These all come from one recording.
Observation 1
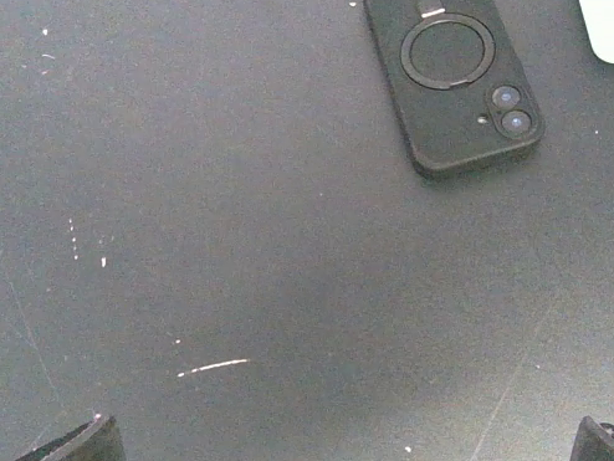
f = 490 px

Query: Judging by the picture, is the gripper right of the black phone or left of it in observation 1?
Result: Left.
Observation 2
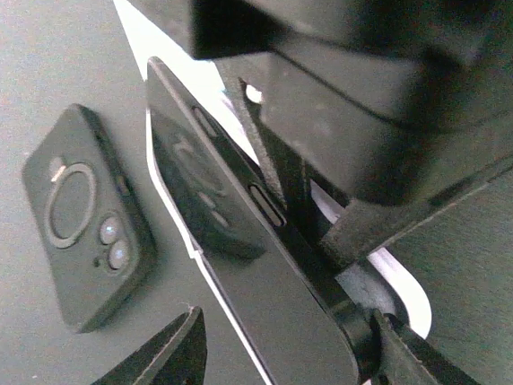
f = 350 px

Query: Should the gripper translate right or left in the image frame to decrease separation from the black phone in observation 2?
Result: Left.
